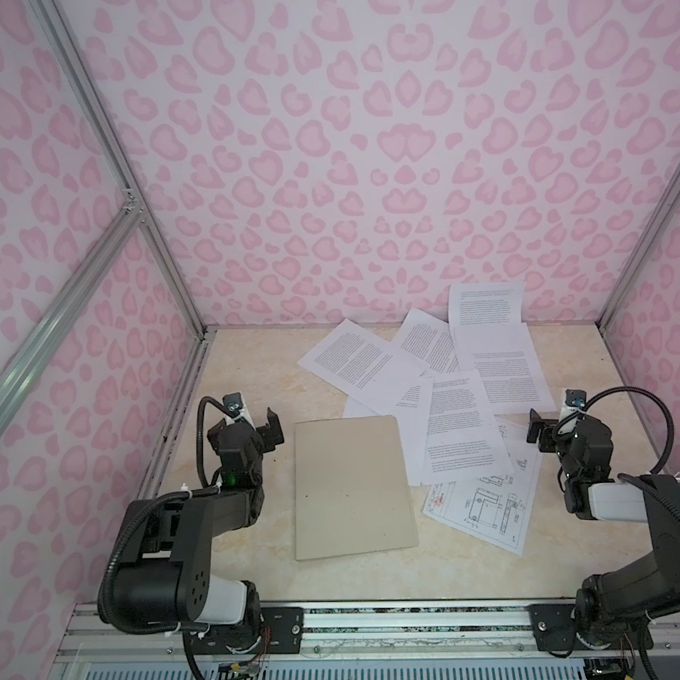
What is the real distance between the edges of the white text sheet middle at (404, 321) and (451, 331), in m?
0.140
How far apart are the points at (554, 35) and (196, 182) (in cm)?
76.3
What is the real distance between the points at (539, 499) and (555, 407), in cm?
24.9
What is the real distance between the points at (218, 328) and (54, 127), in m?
0.605
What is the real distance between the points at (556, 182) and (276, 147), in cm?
62.0
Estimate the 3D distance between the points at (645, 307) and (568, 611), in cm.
75.4
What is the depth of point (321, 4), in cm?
72.4
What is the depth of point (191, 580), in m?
0.441
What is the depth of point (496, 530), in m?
0.861
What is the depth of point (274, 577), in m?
0.815
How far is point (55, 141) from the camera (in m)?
0.740
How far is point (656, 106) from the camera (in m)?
0.834
